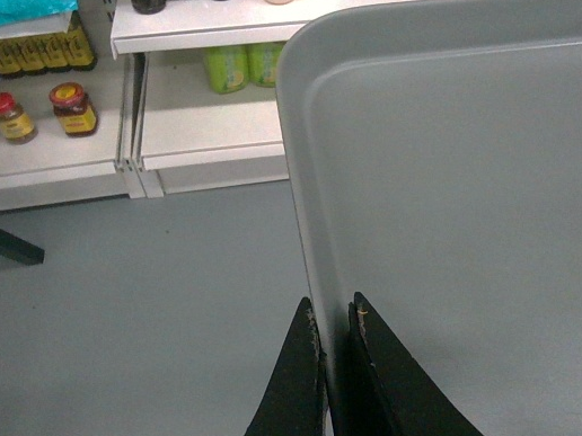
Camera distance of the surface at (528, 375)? 98 millimetres
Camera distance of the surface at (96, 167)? 980 millimetres
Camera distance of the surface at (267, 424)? 65 millimetres
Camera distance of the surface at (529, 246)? 115 millimetres
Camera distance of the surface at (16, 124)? 969 millimetres
